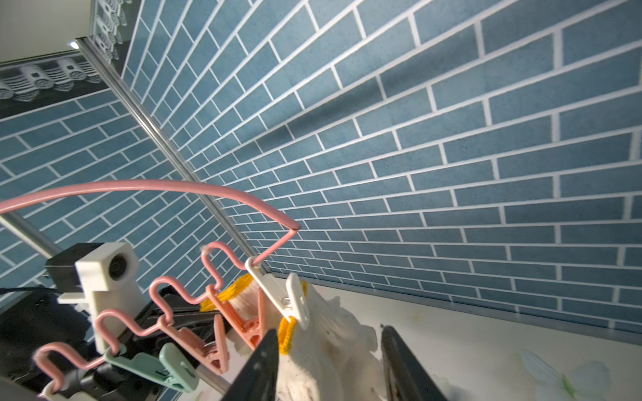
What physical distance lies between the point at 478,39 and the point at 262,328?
0.37 meters

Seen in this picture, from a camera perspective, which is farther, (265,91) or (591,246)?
(265,91)

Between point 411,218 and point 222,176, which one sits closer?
point 411,218

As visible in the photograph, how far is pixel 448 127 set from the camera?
1.098 feet

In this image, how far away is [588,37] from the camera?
8.76 inches

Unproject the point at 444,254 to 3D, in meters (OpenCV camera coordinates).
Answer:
(0.257, 0.092, 0.480)

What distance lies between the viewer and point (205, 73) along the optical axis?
0.50 metres

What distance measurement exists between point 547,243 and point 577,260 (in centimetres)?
4.5

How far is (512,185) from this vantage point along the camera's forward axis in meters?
0.34

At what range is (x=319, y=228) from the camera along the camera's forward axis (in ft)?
2.12

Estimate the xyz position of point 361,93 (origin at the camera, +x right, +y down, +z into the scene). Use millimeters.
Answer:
(62, -173, 366)

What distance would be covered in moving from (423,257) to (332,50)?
1.415 feet

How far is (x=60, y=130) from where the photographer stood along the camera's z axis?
0.61m

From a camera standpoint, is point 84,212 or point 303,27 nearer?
point 303,27

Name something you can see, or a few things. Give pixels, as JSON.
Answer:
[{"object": "white clip", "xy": [290, 300]}]

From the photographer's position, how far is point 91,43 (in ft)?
2.12

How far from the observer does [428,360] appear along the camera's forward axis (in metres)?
0.47

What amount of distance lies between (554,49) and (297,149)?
40.5 centimetres
